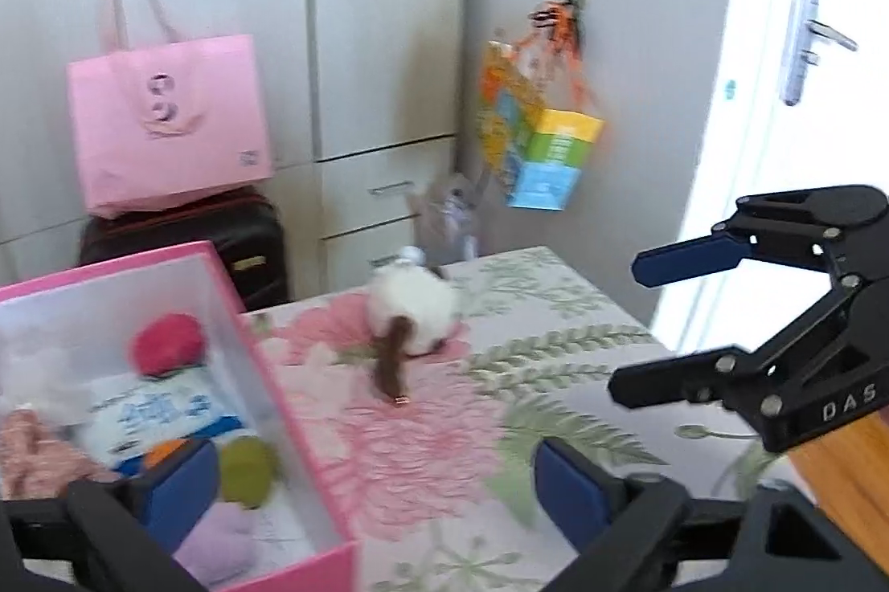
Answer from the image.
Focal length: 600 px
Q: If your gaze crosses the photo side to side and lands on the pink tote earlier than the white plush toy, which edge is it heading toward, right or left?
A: Right.
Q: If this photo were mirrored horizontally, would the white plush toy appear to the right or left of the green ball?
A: Left.
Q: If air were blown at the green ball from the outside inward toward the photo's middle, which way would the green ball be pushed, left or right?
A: Right.
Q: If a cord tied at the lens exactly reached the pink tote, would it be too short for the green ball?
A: No.
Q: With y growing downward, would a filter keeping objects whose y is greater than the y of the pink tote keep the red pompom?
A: Yes.
